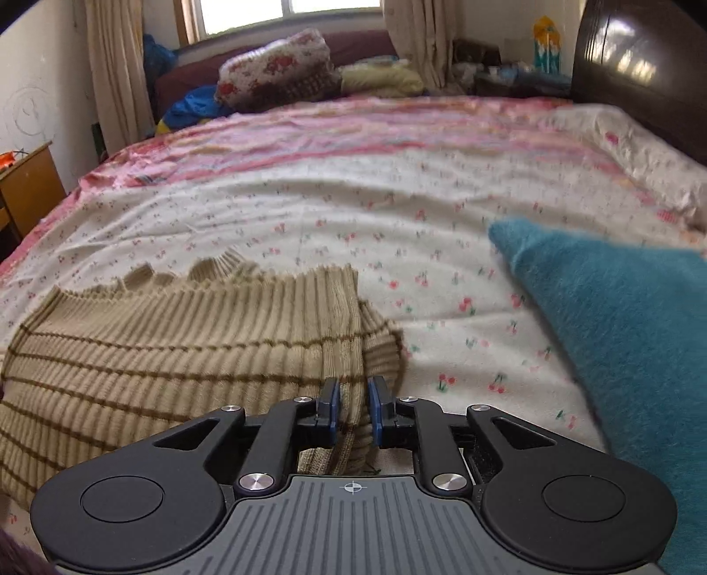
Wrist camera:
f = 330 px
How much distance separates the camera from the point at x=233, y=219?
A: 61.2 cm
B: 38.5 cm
B
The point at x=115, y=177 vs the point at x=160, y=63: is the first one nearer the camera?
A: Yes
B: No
A
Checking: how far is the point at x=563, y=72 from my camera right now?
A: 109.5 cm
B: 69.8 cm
A
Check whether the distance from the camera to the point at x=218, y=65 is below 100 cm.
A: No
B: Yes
A
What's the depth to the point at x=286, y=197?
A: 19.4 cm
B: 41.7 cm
B
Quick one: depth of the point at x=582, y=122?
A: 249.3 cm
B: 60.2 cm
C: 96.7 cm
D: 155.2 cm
B
